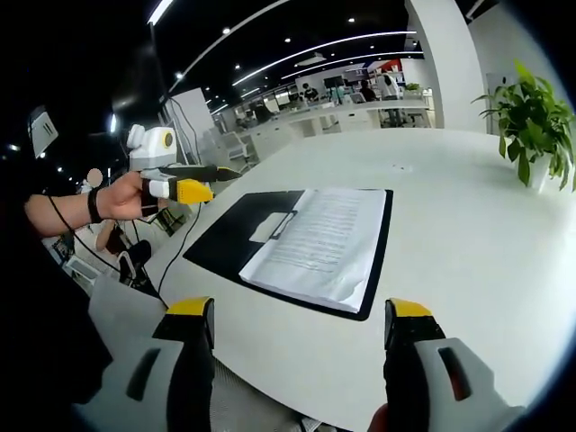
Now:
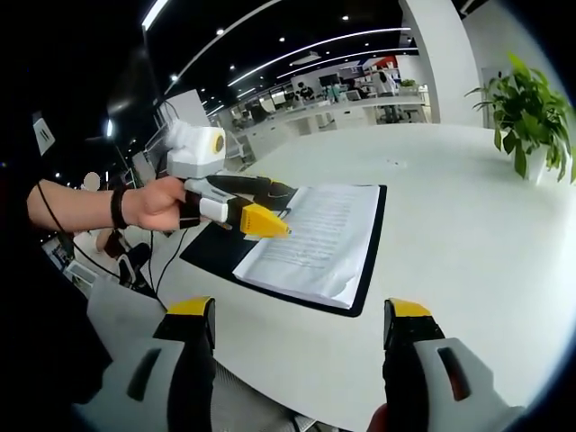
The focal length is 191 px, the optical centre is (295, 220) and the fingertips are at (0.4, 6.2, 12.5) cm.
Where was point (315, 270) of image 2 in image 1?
[323, 274]
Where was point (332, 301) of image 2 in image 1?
[339, 304]
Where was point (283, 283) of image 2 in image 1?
[291, 285]
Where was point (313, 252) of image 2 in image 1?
[321, 256]
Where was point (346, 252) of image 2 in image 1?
[354, 256]
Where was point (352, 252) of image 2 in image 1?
[360, 256]
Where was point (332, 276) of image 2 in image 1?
[340, 280]
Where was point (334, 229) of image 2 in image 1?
[341, 233]
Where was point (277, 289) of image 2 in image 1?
[284, 292]
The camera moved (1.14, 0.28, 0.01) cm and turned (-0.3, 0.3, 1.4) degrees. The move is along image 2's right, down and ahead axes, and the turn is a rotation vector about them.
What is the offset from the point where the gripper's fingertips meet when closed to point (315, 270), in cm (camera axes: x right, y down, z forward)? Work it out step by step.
Match in image 1: (323, 274)
Lens distortion: small
Corrected for the turn = (323, 274) rotated by (0.3, -0.3, -1.4) degrees = (323, 272)
Disparity in x = 323 - 315 = 8 px, too small to triangulate
Depth by eye: about 27.2 cm
Right of the camera: about 3.0 cm
Down from the camera: about 7.4 cm
Offset = (right, down, depth) - fingertips = (3.0, 7.4, 27.2) - (0.4, 6.2, 12.5) = (2.6, 1.2, 14.7) cm
If I closed now, would that point be between the fingertips? no
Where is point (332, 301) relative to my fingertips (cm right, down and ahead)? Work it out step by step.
Match in image 1: (339, 304)
Lens distortion: small
Corrected for the turn = (339, 304) rotated by (0.3, -0.3, -1.4) degrees = (340, 302)
Disparity in x = 340 - 332 = 8 px, too small to triangulate
Depth by eye: about 22.4 cm
Right of the camera: about 4.8 cm
Down from the camera: about 10.3 cm
Offset = (right, down, depth) - fingertips = (4.8, 10.3, 22.4) - (0.4, 6.2, 12.5) = (4.4, 4.1, 9.9) cm
If I closed now, would that point be between the fingertips? no
